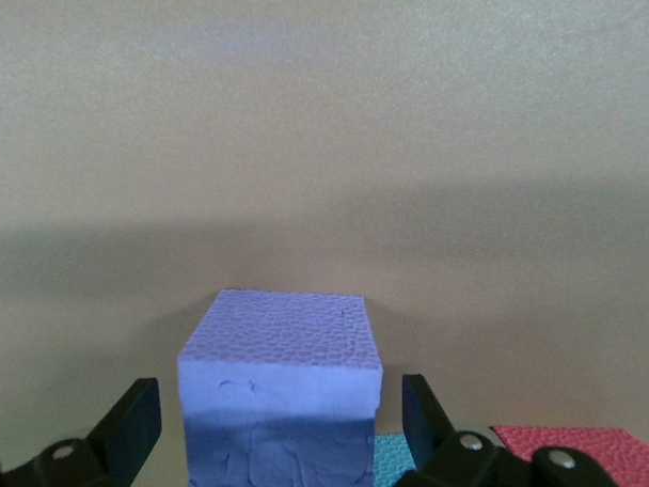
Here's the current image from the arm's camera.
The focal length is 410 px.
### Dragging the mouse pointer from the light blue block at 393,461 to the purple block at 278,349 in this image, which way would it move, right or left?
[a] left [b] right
a

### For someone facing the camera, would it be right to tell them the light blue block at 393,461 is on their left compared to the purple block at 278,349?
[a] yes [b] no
a

